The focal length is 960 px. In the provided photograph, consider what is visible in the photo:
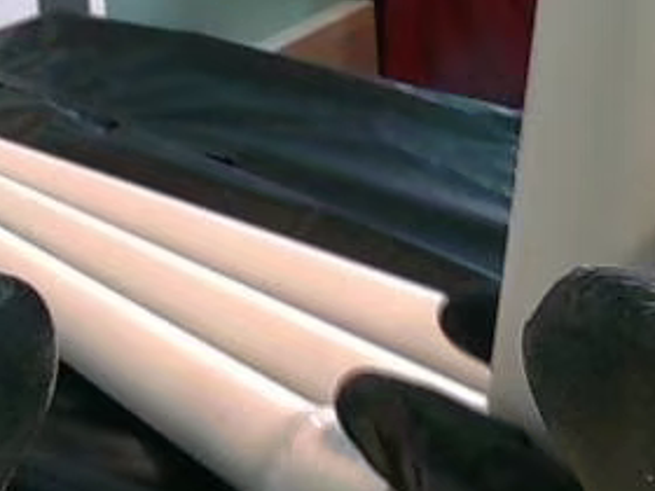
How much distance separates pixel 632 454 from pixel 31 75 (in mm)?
695

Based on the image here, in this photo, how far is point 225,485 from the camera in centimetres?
30.7

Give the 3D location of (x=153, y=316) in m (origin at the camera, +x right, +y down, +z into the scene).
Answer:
(-0.066, 0.027, 0.354)

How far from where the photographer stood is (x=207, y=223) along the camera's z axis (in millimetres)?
417

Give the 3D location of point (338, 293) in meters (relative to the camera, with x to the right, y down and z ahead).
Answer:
(0.003, 0.019, 0.377)

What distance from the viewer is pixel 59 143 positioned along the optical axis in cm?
55.3

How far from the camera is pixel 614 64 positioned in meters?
0.175

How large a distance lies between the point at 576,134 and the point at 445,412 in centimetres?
6.1

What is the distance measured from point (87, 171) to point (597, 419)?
1.412 ft

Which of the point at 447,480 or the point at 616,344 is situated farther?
the point at 447,480

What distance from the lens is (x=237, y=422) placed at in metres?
0.307

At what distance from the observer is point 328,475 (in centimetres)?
27.9

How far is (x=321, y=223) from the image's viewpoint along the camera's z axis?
468 mm

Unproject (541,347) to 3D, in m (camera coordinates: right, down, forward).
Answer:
(0.022, 0.011, 0.103)

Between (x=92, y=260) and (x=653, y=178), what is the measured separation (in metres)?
0.271

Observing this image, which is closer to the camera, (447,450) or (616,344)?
(616,344)

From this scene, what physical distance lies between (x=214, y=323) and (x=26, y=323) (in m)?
0.263

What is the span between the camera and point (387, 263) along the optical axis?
1.422 ft

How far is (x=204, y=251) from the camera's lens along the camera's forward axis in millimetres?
402

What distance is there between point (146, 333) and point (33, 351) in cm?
25.8
